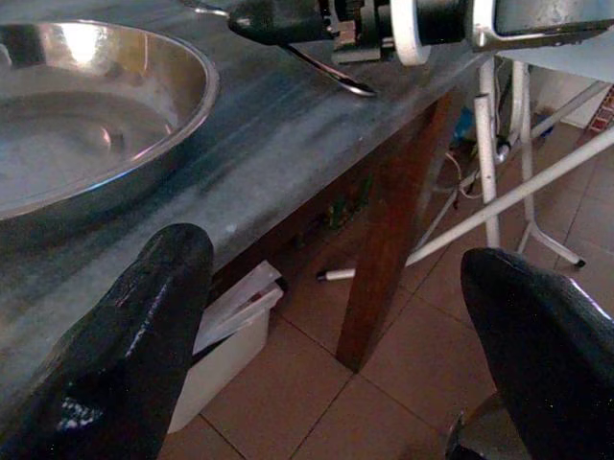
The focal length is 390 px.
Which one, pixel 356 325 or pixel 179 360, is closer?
pixel 179 360

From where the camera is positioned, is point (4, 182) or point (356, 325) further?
point (356, 325)

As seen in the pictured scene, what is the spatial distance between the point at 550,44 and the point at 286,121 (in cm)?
12.0

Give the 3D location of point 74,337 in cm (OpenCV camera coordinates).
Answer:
(-3.8, 1.7, 6.2)

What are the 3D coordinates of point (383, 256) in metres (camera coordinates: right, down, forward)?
(0.106, 0.040, 0.571)

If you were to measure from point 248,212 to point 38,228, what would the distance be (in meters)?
0.068

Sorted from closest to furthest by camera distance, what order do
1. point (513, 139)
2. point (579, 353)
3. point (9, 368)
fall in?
1. point (579, 353)
2. point (9, 368)
3. point (513, 139)

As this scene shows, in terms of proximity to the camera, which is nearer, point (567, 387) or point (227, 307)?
point (567, 387)

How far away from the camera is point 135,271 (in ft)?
0.246

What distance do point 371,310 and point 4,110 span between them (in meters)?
0.588

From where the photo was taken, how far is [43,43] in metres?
0.194

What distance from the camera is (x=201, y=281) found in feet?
0.302

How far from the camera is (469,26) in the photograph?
0.171 metres

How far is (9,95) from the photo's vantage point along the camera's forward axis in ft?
0.623

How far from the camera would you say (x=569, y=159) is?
2.015ft

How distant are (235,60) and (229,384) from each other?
72.8 centimetres

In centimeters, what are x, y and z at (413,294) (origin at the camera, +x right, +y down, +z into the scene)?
(26.5, 17.1, 101.0)

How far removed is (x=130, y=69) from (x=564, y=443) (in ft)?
0.739

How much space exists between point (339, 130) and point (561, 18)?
10.0 centimetres

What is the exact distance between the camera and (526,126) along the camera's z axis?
941 millimetres

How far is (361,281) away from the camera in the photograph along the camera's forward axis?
644mm

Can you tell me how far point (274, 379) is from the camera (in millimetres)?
824

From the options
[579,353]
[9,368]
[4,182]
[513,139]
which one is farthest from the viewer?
[513,139]
